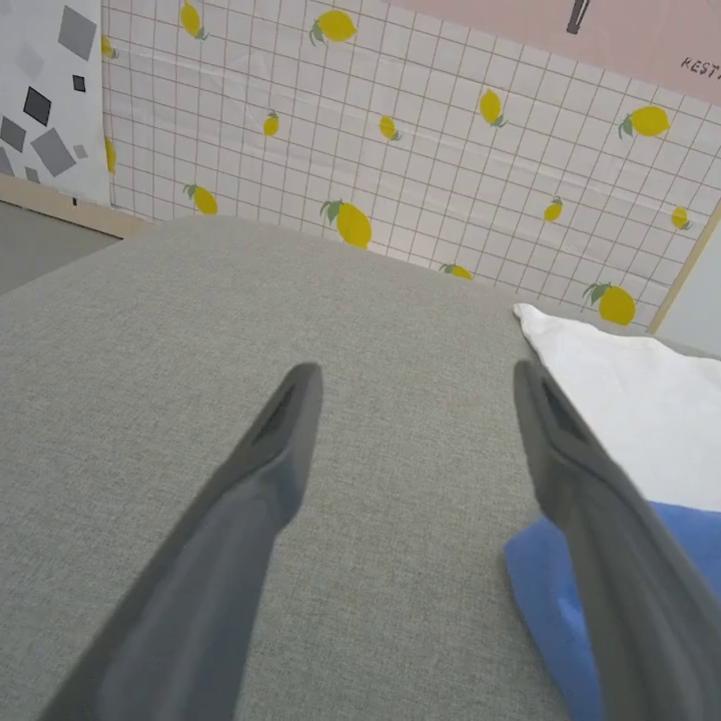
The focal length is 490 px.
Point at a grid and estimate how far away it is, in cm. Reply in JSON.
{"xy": [456, 186], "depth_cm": 99.7}
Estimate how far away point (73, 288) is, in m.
0.38
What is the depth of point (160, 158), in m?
1.08
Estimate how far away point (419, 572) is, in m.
0.24
